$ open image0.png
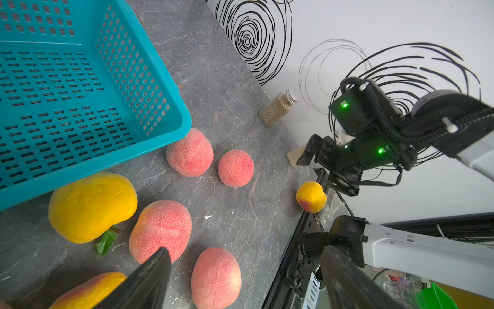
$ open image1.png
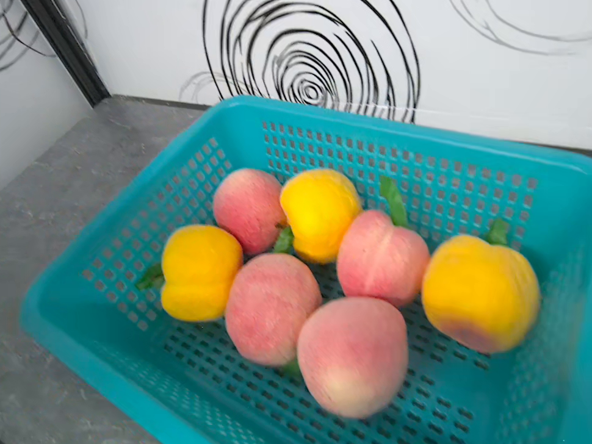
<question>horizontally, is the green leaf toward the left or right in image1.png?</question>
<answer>Right.</answer>
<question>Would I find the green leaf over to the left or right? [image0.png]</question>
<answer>Left.</answer>
